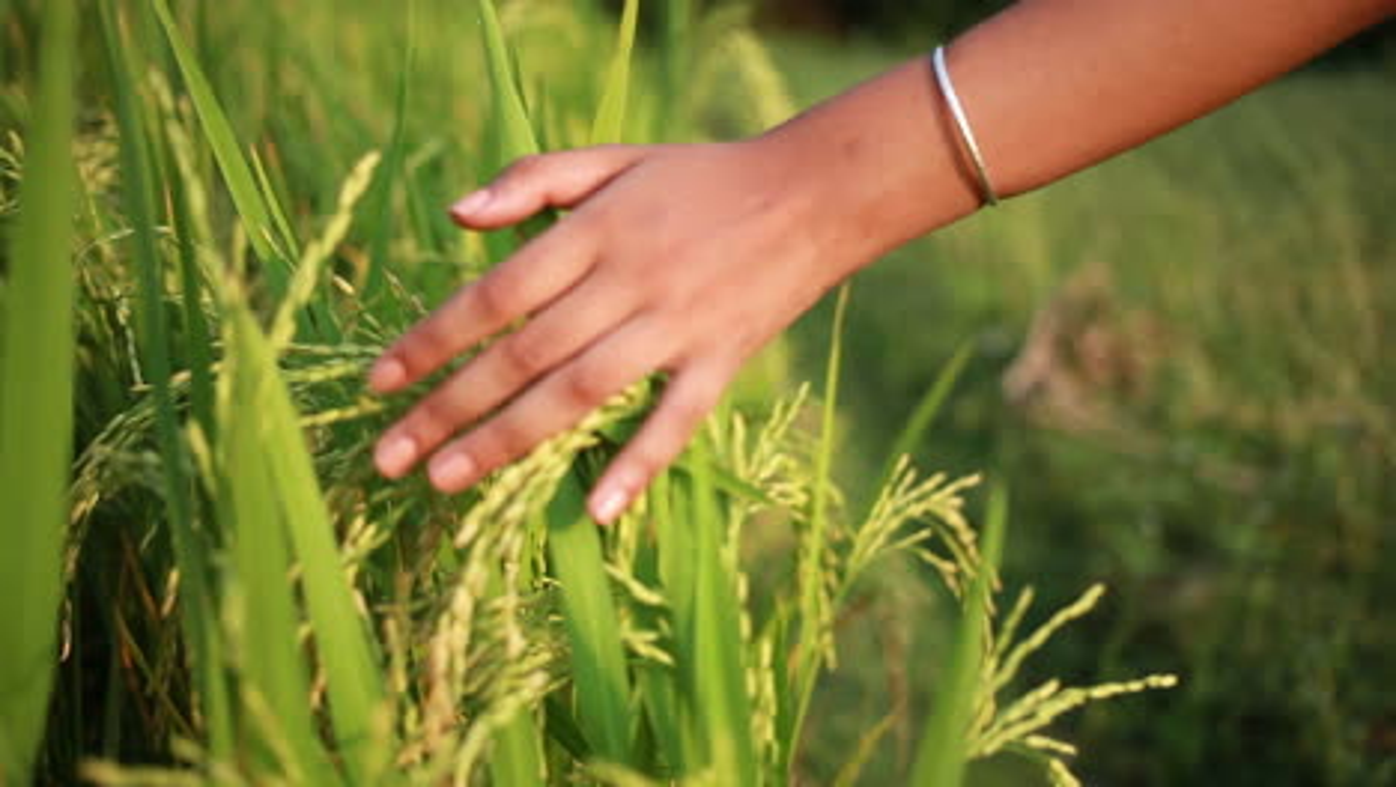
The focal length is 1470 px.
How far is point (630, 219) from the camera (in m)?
0.466
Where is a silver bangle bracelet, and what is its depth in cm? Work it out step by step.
Location: (964, 126)
Edge pixels: (938, 49), (994, 204)
Apparent size = sqrt((994 - 938)^2 + (204 - 49)^2) = 165 px
Actual size ≈ 5.6 cm
Depth = focal length * actual size / apparent size = 1470 * 5.6 / 165 = 49.9 cm
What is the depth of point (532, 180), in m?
0.470
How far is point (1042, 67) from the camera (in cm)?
49.7
